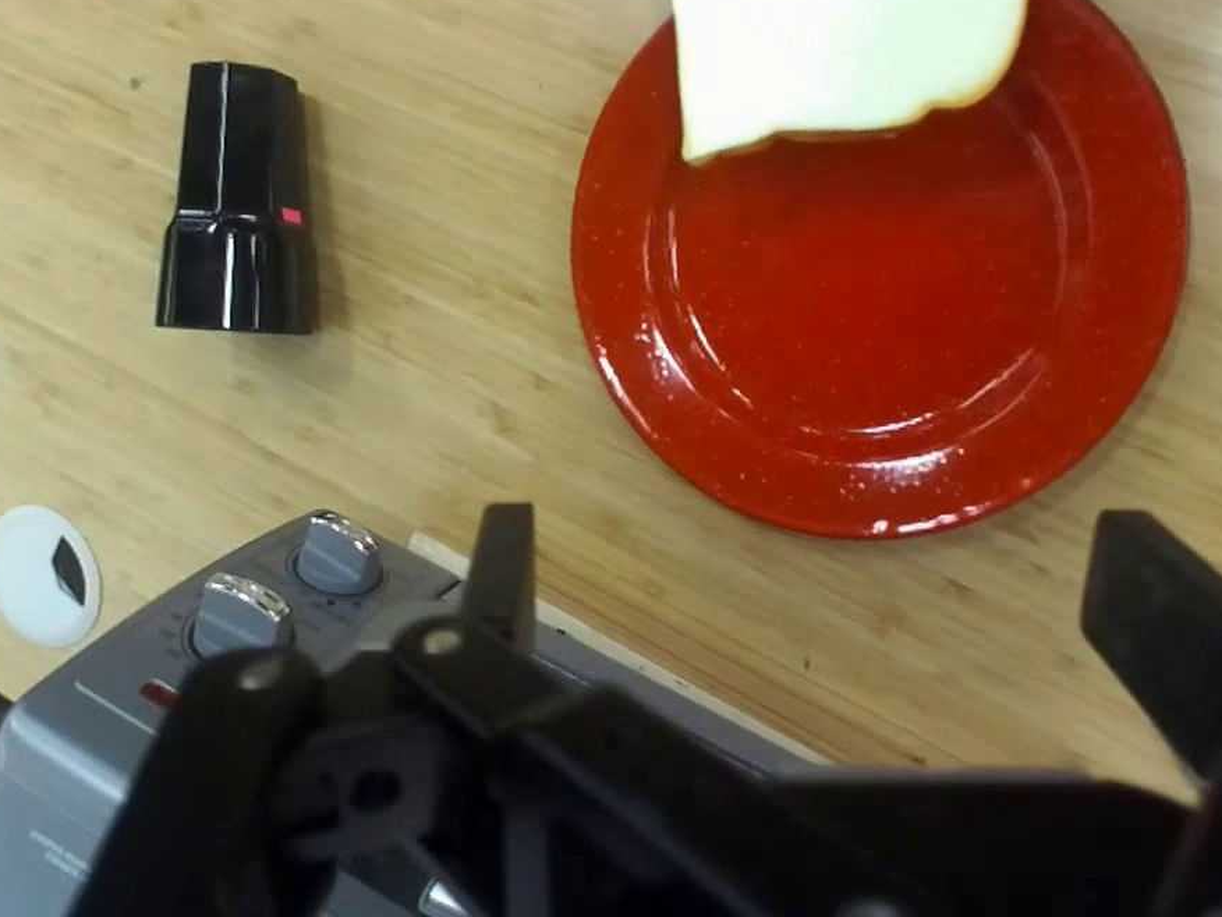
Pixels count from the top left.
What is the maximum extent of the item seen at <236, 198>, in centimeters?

Approximately 13.0 centimetres.

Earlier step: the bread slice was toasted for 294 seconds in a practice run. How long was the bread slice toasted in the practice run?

294 seconds

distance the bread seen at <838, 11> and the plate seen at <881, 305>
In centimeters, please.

Approximately 12.9 centimetres.

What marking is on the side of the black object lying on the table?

A small pinkish-red mark

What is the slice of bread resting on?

The slice of bread is on a plate.

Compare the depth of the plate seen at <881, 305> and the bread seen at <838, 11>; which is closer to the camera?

The bread.

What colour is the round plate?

The plate is red.

